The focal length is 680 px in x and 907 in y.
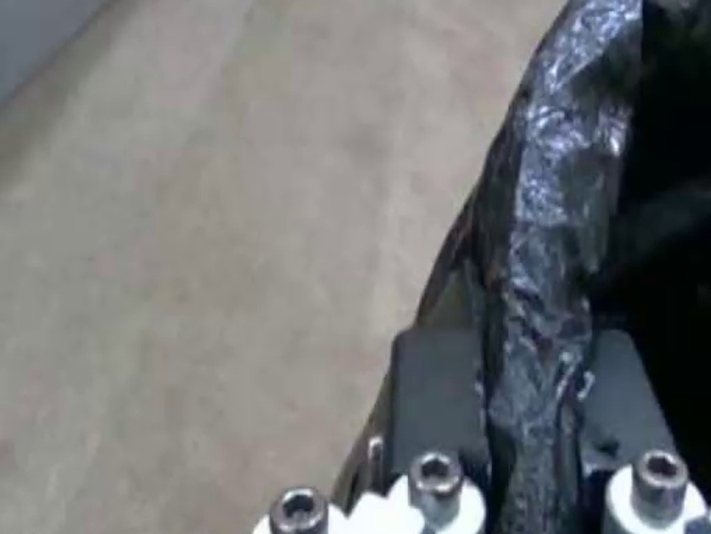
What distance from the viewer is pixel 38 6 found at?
26.89 inches

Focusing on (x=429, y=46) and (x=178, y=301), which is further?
(x=429, y=46)

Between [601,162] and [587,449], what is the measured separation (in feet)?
0.141

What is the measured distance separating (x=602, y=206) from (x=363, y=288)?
521 mm

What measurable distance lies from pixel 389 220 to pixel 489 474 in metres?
0.613

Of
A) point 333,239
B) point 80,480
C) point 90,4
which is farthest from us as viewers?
point 90,4

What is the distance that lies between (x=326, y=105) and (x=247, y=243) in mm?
224

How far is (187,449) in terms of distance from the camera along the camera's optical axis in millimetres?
495

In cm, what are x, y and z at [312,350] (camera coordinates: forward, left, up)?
(57.6, 3.4, -5.2)

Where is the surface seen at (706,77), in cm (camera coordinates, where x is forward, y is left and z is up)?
(14.4, -7.7, 3.1)

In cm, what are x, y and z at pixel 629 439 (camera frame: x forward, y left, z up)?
(9.3, -3.9, -1.8)

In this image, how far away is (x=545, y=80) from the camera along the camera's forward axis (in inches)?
4.96

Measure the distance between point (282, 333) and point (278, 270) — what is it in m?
0.061

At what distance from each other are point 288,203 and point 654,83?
0.561 metres

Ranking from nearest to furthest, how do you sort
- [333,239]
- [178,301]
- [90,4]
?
1. [178,301]
2. [333,239]
3. [90,4]

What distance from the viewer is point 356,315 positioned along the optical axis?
61.1cm

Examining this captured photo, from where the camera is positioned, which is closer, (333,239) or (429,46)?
(333,239)

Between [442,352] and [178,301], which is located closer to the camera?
[442,352]

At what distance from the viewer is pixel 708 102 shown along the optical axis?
15.0cm

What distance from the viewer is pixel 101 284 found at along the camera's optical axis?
0.572m

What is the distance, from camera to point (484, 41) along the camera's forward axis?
3.378ft

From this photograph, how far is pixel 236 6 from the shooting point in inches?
35.84

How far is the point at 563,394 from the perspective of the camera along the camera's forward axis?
0.098 metres
